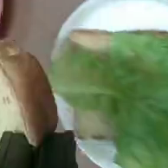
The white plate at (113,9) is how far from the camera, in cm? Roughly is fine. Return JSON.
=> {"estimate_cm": 33}
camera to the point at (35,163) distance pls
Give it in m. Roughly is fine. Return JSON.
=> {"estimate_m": 0.13}
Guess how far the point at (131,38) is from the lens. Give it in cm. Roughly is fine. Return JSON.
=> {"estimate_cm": 30}
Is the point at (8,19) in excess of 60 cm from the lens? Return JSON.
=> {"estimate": false}
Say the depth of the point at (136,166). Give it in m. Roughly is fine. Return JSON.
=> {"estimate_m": 0.30}
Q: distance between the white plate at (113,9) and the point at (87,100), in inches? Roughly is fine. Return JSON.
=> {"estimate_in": 4}
